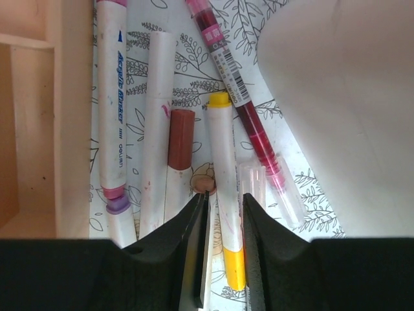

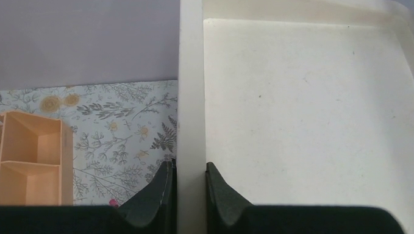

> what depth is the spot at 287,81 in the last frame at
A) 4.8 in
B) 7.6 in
B) 7.6 in
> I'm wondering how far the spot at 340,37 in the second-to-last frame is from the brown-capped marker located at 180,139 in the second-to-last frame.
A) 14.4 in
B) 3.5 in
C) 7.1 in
B) 3.5 in
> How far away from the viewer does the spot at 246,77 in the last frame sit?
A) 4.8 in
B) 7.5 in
B) 7.5 in
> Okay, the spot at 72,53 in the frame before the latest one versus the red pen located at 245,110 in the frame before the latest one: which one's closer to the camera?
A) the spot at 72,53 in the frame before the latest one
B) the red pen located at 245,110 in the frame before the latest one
A) the spot at 72,53 in the frame before the latest one
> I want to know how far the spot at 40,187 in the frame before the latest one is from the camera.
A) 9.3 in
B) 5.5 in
B) 5.5 in
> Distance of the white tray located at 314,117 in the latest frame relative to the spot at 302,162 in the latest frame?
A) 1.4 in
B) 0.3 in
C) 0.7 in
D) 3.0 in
A) 1.4 in
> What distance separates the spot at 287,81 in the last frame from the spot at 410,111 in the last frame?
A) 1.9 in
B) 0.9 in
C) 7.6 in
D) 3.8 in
D) 3.8 in
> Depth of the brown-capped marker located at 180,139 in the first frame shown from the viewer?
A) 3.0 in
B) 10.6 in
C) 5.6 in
C) 5.6 in
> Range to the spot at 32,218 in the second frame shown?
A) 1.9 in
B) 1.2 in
B) 1.2 in
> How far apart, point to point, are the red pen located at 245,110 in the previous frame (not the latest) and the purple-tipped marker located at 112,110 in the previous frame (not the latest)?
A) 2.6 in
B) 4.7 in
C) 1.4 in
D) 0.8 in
A) 2.6 in
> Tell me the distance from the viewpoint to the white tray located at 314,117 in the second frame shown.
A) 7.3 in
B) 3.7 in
A) 7.3 in
